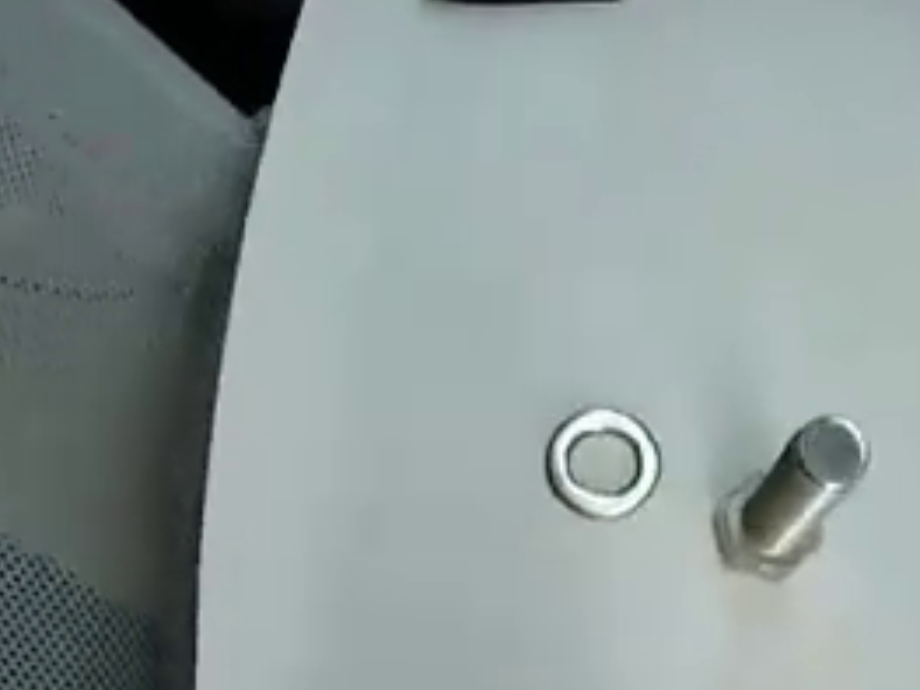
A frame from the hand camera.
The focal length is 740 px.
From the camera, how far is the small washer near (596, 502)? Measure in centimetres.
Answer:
Approximately 23.0 cm.
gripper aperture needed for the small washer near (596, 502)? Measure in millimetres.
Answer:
Looks like 36 mm.
